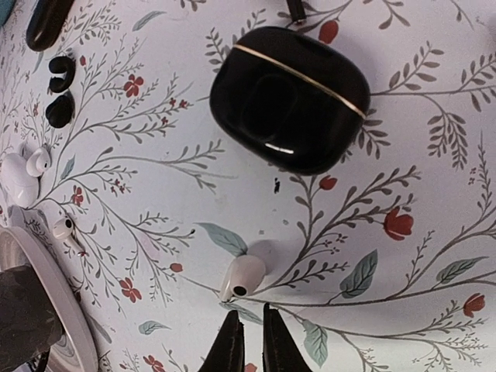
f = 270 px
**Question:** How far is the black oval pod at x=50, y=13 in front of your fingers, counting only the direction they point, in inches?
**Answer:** 4.7

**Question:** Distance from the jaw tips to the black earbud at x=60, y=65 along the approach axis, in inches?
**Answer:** 4.0

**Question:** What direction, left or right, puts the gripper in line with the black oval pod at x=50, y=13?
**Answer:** left

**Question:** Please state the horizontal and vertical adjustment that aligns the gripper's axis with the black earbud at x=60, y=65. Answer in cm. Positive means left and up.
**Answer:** +13.3, +10.3

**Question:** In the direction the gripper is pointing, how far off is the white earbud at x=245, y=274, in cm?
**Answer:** 1.6

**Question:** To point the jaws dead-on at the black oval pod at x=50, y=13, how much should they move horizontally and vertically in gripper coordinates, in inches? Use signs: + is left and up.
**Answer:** +6.1, +5.9

